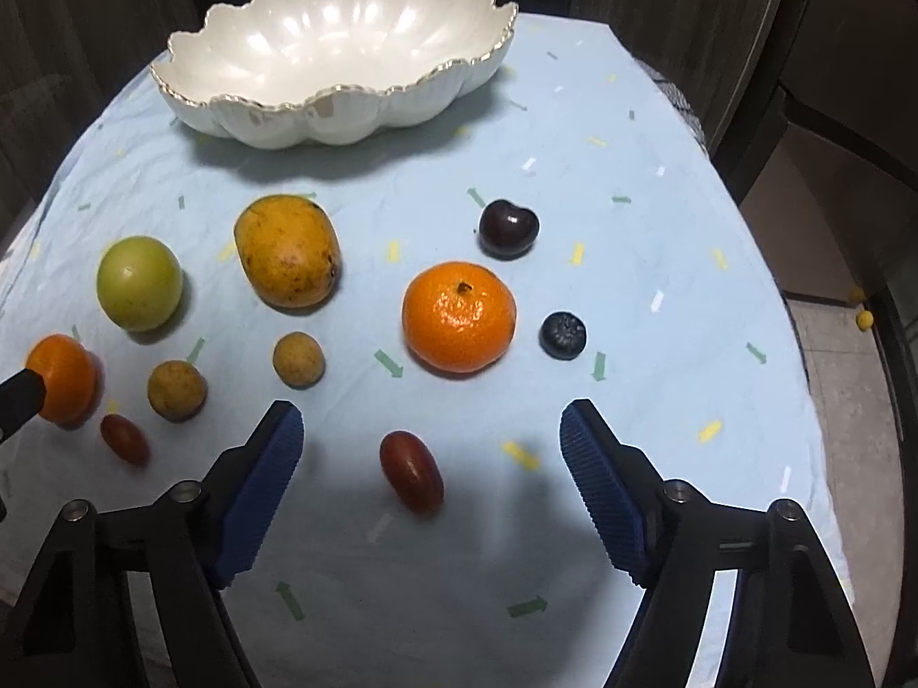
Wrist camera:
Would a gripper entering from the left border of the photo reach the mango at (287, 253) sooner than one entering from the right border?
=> yes
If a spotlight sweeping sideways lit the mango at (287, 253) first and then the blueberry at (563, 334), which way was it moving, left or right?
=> right
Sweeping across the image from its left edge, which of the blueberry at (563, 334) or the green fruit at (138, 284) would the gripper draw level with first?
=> the green fruit
